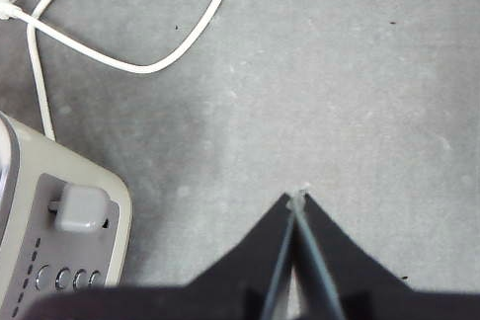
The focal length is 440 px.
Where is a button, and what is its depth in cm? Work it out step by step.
Location: (43, 276)
Endpoints: (41, 289), (47, 264)
Size in the image = sqrt((47 - 41)^2 + (289 - 264)^2) = 26 px
True size: about 1.5 cm
Distance = focal length * true size / size in the image = 440 * 1.5 / 26 = 25.4 cm
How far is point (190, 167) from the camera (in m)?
0.417
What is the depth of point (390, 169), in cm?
40.5
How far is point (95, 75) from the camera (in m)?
0.455
